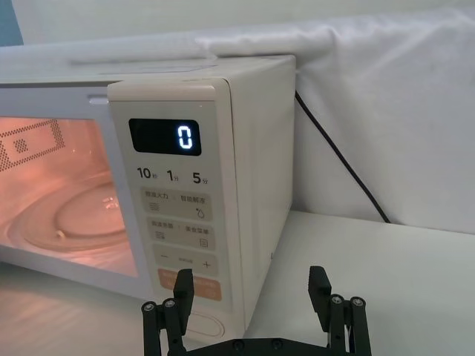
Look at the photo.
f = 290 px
closer: the button or the display: the display
gripper opening for the display: 23 millimetres
